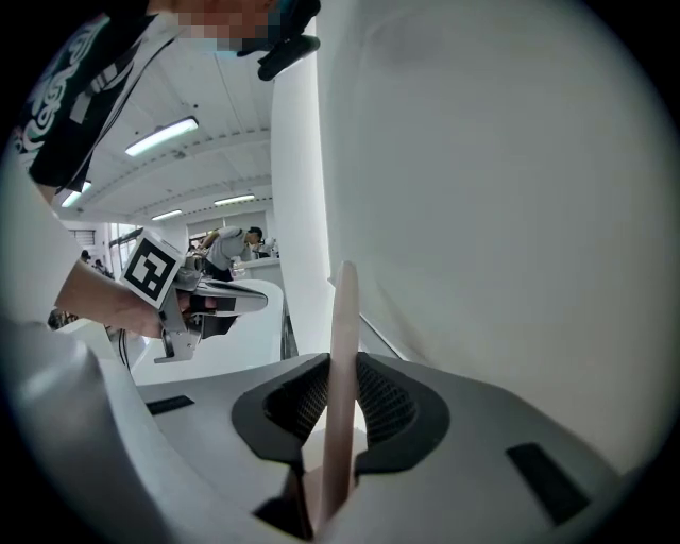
Input: I need to know if the handle at pixel x=343, y=319 is closer than 20 cm to the camera.
Output: yes
Input: depth from camera for the spot at pixel x=293, y=351
Output: 61.8 cm from the camera.
Input: how far is it the handle at pixel x=343, y=319 to the spot at pixel x=273, y=278
Output: Looks like 157.6 cm.
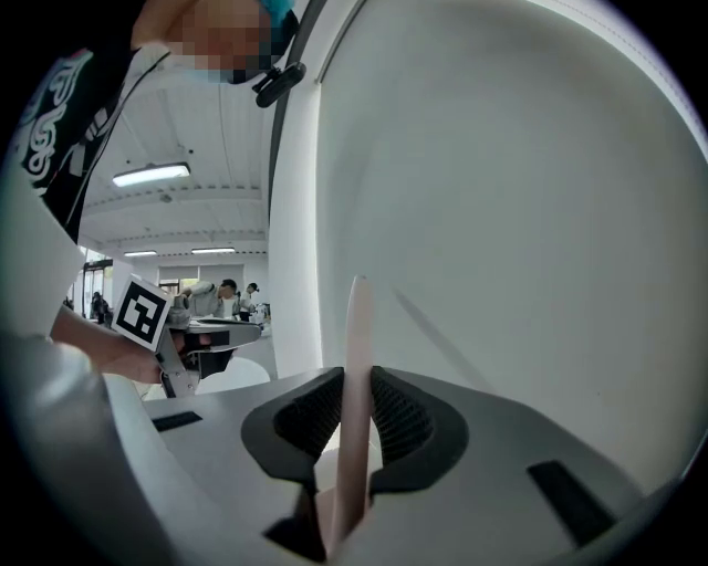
Input: I need to know if the spot at pixel x=235, y=244 is closer than 320 cm to the camera.
Output: no
Input: depth from camera for the handle at pixel x=356, y=355
Output: 10.9 cm from the camera.
Input: how far is it the spot at pixel x=320, y=301 to the spot at pixel x=343, y=206
Output: Looks like 34.9 cm.
